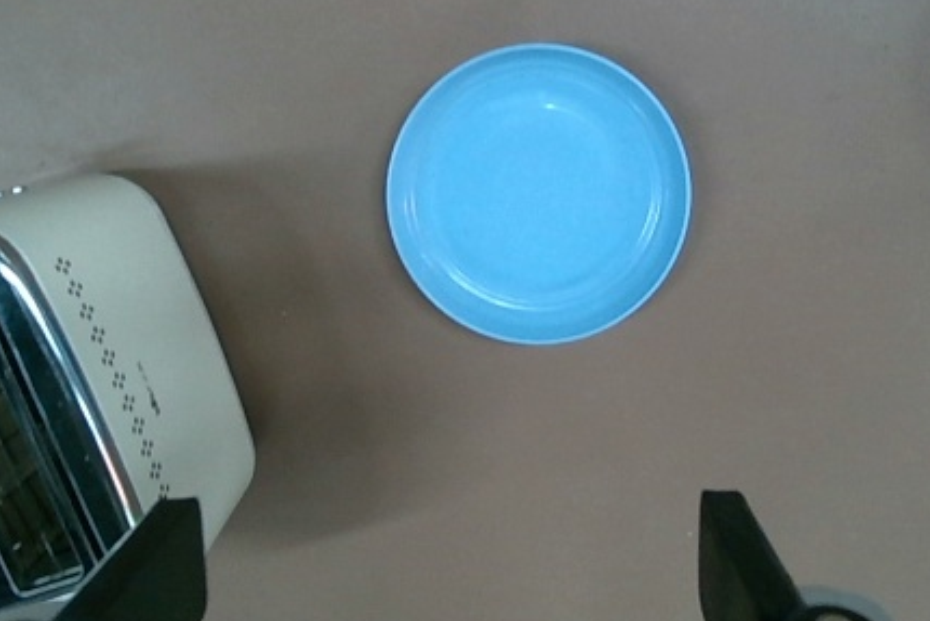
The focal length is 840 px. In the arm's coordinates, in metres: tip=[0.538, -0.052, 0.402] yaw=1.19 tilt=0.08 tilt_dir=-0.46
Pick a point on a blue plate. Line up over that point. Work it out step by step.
Blue plate: at (539, 191)
Going straight down, the gripper lands at: (499, 189)
Gap right in the picture: about 0.027 m
Gap up in the picture: about -0.002 m
Picture right, in the arm's axes = (cos(yaw), sin(yaw)) = (cos(1.19), sin(1.19)) = (0.372, 0.928)
Picture up, in the arm's axes = (-sin(yaw), cos(yaw)) = (-0.928, 0.372)
Move = gap right * picture right + gap up * picture up = 0.027 * (0.372, 0.928) + (-0.002) * (-0.928, 0.372) = (0.012, 0.024) m
Goal = tip + move = (0.538, -0.052) + (0.012, 0.024) = (0.550, -0.028) m
Distance to move = sqrt(0.012^2 + 0.024^2) = 0.027 m
Lined up before the move (within 0.02 m)? 0.027 >= 0.02, so no
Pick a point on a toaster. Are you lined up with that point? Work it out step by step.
Toaster: at (139, 314)
Going straight down, the gripper lands at: (499, 189)
Gap right in the picture: about -0.204 m
Gap up in the picture: about -0.052 m
Picture right, in the arm's axes = (cos(yaw), sin(yaw)) = (cos(1.19), sin(1.19)) = (0.372, 0.928)
Picture up, in the arm's axes = (-sin(yaw), cos(yaw)) = (-0.928, 0.372)
Move = gap right * picture right + gap up * picture up = -0.204 * (0.372, 0.928) + (-0.052) * (-0.928, 0.372) = (-0.028, -0.209) m
Goal = tip + move = (0.538, -0.052) + (-0.028, -0.209) = (0.510, -0.261) m
Distance to move = sqrt((-0.028)^2 + (-0.209)^2) = 0.211 m
Lined up (within 0.02 m)? 0.211 >= 0.02, so no
